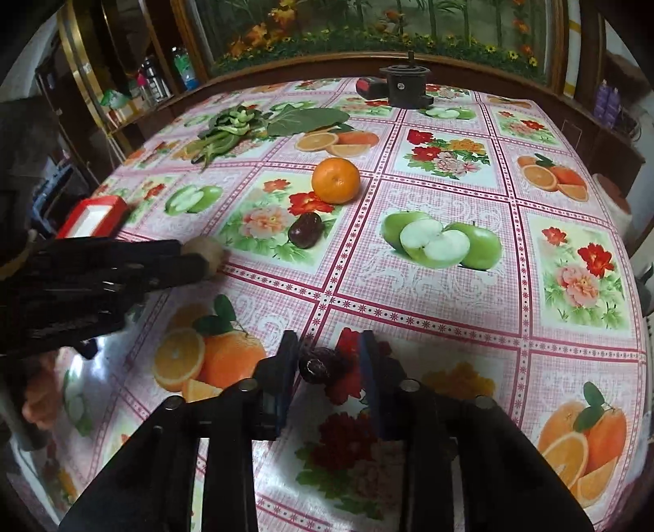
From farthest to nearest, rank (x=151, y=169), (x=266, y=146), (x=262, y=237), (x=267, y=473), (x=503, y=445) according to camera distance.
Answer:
(x=151, y=169)
(x=266, y=146)
(x=262, y=237)
(x=267, y=473)
(x=503, y=445)

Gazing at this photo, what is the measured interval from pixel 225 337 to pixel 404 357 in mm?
103

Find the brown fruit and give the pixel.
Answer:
[207,253]

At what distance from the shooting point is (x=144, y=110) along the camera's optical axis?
1.103 meters

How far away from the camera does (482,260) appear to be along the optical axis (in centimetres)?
13.9

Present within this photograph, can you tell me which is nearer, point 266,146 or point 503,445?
point 503,445

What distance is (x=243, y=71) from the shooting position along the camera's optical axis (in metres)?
0.917

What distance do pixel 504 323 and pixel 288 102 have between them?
435 mm

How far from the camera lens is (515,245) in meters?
0.137

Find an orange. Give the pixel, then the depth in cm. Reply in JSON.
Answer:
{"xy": [336, 186], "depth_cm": 16.9}

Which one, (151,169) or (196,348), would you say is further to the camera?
(151,169)

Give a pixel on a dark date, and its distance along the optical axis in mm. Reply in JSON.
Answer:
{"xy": [321, 366], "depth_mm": 111}

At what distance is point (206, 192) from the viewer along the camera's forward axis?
23.1 centimetres

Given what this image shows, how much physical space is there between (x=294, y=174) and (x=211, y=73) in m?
1.416

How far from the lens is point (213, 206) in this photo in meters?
0.212

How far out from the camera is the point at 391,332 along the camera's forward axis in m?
0.128

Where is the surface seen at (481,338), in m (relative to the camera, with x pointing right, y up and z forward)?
(0.084, -0.035, 0.113)

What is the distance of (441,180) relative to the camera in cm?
18.8

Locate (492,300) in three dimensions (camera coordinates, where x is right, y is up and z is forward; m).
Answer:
(0.098, -0.016, 0.123)

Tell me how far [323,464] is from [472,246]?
0.156 m
